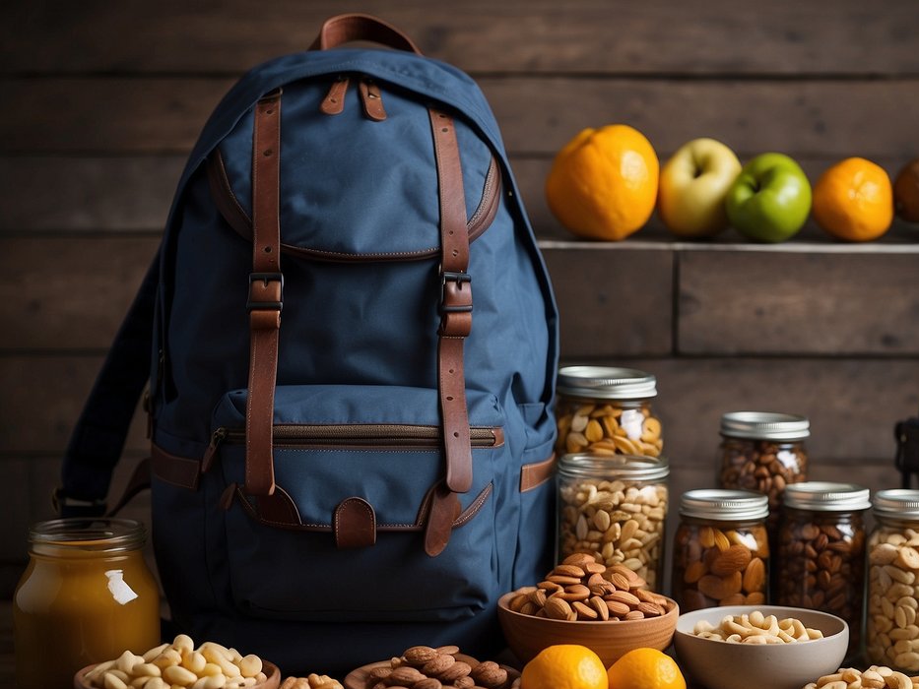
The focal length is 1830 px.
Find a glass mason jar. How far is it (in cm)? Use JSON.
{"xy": [82, 601], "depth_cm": 127.2}
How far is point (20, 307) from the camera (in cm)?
161.6
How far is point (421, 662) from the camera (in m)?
1.25
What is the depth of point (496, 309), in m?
1.34
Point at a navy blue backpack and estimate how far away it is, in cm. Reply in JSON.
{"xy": [340, 368], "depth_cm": 130.6}
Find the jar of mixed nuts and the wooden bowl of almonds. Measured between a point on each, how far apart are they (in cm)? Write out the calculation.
Jar of mixed nuts: at (912, 581), depth ≈ 133.3 cm
Wooden bowl of almonds: at (587, 610), depth ≈ 127.8 cm
Difference in the image plane ≈ 23.7 cm
Depth difference = 133.3 - 127.8 = 5.5 cm
Total distance = √(difference in the image plane² + depth difference²) = √(23.7² + 5.5²) = 24.3 cm
